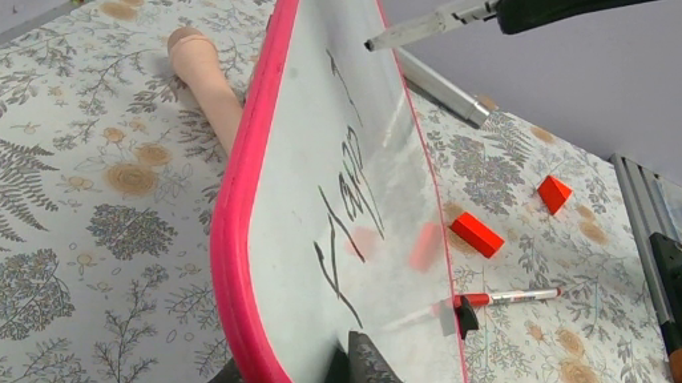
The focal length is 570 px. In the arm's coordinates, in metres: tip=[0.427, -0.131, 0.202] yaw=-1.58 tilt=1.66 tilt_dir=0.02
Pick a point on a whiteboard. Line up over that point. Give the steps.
Whiteboard: at (331, 262)
Where the gripper would land: (308, 346)
Offset right in the picture ≈ 0.003 m
Offset up in the picture ≈ 0.021 m
Picture right, in the arm's axes = (cos(yaw), sin(yaw)) = (cos(-1.58), sin(-1.58)) = (-0.009, -1.000)
Picture up, in the arm's axes = (-sin(yaw), cos(yaw)) = (1.000, -0.009)
Move = offset right × picture right + offset up × picture up = 0.003 × (-0.009, -1.000) + 0.021 × (1.000, -0.009) = (0.021, -0.003) m
New position = tip + move = (0.427, -0.131) + (0.021, -0.003) = (0.448, -0.134) m
Length of the move = √(0.021² + (-0.003)²) = 0.021 m
Lined up before moving (within 0.02 m)? 0.021 ≥ 0.02, so no
